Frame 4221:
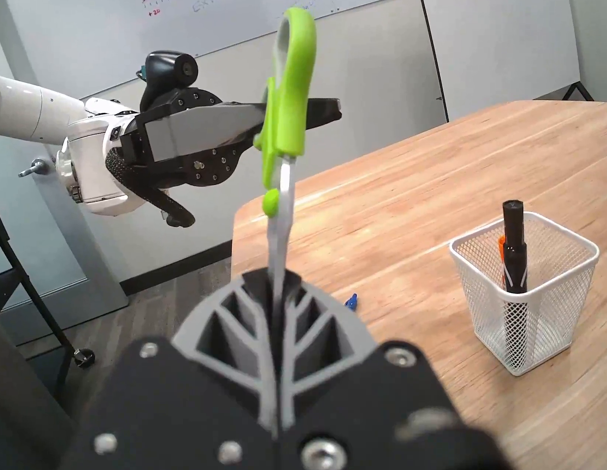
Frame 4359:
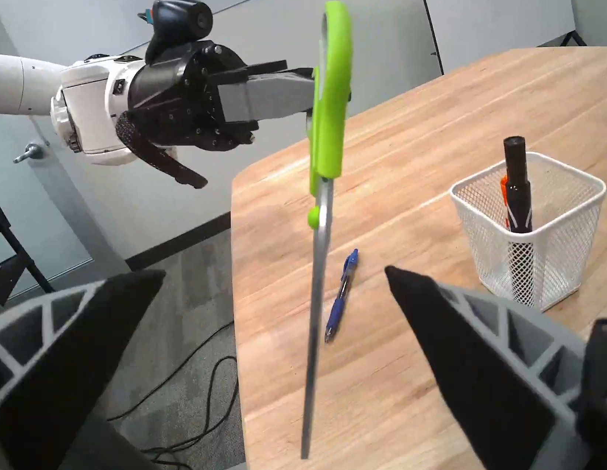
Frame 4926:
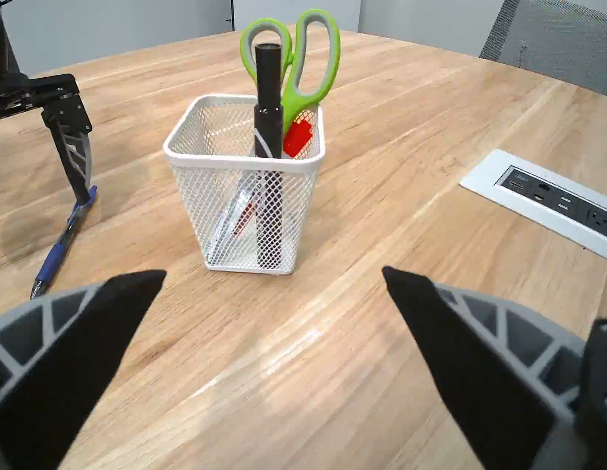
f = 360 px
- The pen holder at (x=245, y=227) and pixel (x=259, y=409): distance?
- 0.4 ft
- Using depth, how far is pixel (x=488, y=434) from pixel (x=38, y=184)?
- 1.4 ft
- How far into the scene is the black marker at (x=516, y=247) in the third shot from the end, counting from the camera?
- 0.9 ft
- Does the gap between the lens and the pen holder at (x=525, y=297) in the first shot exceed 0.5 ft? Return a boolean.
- true
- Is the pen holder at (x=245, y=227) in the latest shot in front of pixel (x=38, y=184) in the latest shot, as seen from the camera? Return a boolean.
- true
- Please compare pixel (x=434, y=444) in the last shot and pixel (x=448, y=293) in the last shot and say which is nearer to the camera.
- pixel (x=448, y=293) in the last shot
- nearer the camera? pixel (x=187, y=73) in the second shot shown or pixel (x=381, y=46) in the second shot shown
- pixel (x=187, y=73) in the second shot shown
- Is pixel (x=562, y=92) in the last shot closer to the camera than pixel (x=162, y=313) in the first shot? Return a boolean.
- true
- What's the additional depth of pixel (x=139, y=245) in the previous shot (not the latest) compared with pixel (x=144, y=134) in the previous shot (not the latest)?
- 6.4 ft
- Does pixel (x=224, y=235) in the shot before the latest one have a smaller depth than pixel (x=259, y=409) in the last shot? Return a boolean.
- false
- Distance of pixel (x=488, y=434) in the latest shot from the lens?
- 0.2 ft
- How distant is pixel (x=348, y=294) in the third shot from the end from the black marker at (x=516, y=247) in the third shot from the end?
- 0.8 ft
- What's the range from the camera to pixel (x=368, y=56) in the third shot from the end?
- 6.8 ft
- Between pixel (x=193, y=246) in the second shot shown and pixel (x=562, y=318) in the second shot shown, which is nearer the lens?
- pixel (x=562, y=318) in the second shot shown
